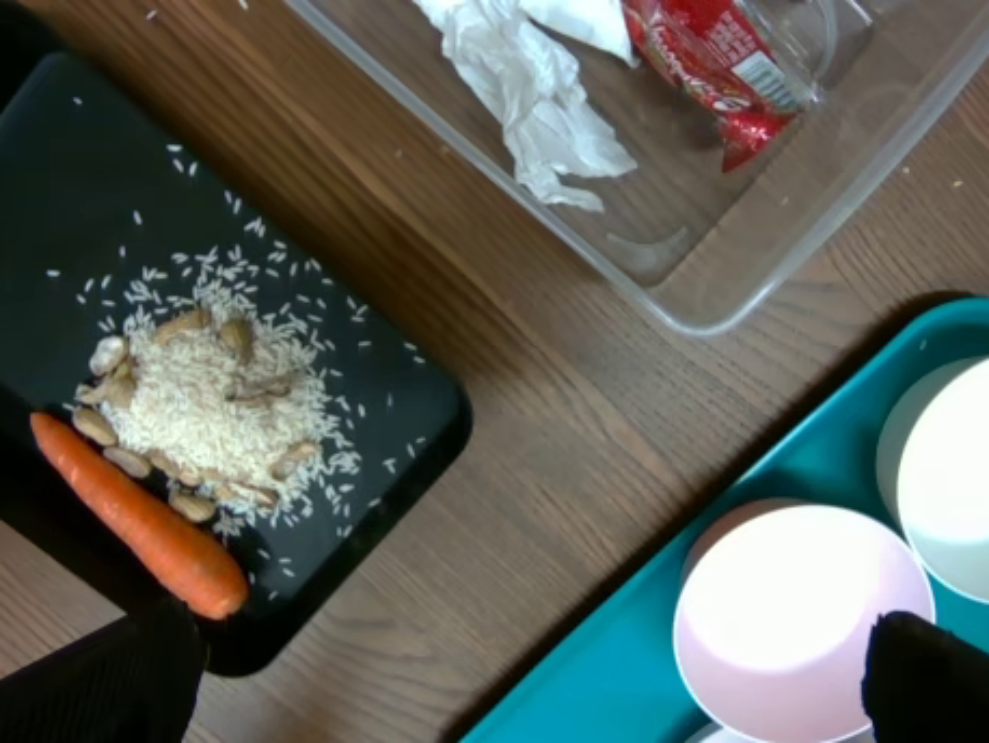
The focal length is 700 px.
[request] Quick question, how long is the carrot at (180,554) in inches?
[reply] 5.2 inches
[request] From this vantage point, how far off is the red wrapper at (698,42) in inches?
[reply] 11.6 inches
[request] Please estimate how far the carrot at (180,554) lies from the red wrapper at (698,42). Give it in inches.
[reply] 12.9 inches
